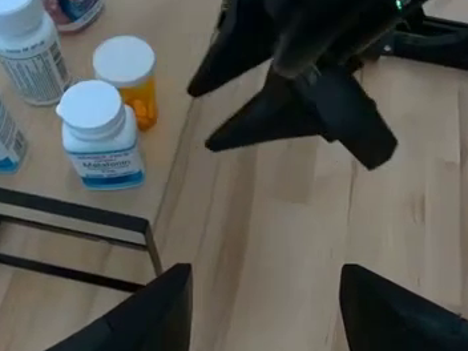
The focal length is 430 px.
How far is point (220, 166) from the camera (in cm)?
52.8
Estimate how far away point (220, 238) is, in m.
0.489
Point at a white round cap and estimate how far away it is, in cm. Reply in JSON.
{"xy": [122, 56], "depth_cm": 31.6}
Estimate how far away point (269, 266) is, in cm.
47.8
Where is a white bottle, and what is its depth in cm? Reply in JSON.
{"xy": [23, 36], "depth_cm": 31.1}
